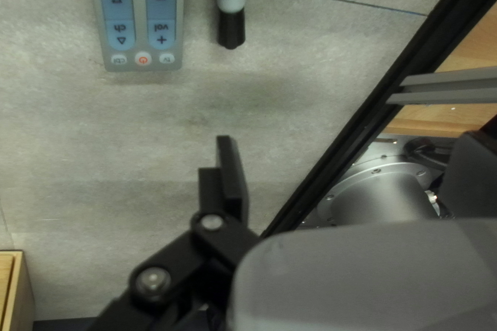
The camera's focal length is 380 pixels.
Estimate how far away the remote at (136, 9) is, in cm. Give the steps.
Physical span: about 4.6 cm
Edges: (95, 9), (183, 9)
Span in pixels = 183 - 95 = 88 px
Distance = focal length * physical span / span in pixels = 380 * 4.6 / 88 = 19.9 cm
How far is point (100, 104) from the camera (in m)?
0.28
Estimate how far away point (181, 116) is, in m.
0.30
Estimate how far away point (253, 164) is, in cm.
36.3
